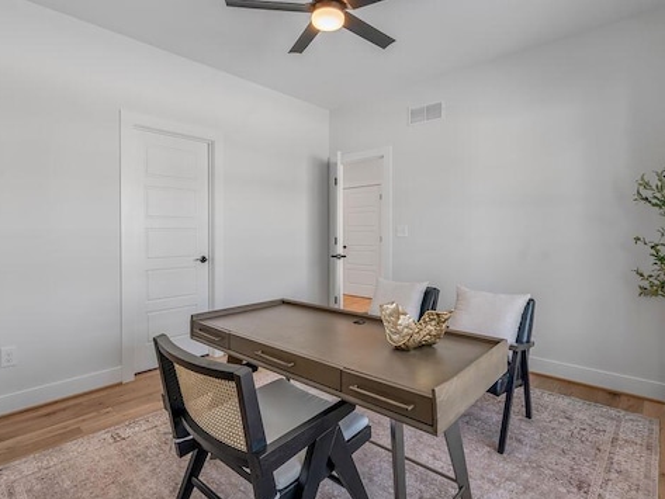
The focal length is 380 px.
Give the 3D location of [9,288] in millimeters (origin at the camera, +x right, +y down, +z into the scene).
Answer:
(-2160, 260, 2513)

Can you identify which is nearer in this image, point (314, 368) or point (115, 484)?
point (314, 368)

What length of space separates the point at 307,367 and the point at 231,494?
2.65ft

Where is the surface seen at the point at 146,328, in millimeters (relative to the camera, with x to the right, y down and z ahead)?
(-1581, 667, 3225)

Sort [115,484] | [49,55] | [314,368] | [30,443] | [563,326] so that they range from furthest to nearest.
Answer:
[563,326] → [49,55] → [30,443] → [115,484] → [314,368]

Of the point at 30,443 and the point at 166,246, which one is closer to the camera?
the point at 30,443

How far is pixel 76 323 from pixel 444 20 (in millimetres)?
3526

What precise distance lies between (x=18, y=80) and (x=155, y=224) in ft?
4.31

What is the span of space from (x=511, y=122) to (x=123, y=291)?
3.56 m

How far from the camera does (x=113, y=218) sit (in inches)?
116

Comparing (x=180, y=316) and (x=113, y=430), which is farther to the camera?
(x=180, y=316)

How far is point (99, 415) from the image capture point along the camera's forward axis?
8.22 feet

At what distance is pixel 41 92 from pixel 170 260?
154cm

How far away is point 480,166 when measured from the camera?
352 cm

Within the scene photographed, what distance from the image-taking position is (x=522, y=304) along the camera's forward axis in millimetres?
2364

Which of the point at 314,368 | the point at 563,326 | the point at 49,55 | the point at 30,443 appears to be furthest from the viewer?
the point at 563,326

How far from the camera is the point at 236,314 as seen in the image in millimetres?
2300

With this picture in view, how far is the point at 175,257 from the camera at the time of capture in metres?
3.40

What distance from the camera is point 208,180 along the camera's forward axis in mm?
3633

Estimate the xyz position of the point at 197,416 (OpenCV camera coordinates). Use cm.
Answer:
(-45, 55, 126)

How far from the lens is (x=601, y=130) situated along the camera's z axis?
289 cm

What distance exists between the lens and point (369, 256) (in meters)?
7.00

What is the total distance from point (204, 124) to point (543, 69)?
2988 mm
